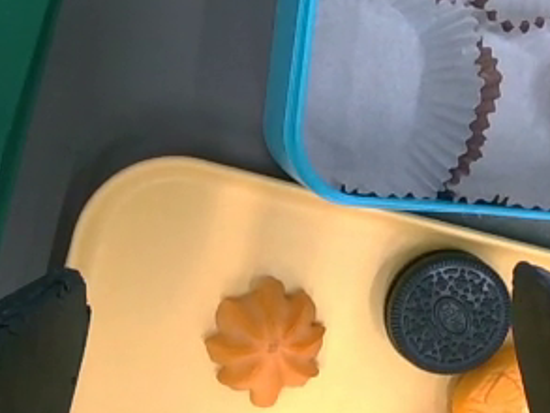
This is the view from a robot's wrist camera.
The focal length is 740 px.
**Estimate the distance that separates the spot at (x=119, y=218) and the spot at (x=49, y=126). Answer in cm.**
~4 centimeters

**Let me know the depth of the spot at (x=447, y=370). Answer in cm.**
27 centimeters, roughly.

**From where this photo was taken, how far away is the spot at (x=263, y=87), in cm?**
Depth: 26 centimeters.

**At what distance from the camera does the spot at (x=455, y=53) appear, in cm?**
Looks like 24 centimeters.

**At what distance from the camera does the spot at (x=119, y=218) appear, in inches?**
10 inches or so.

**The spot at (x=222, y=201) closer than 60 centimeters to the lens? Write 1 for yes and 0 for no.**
1

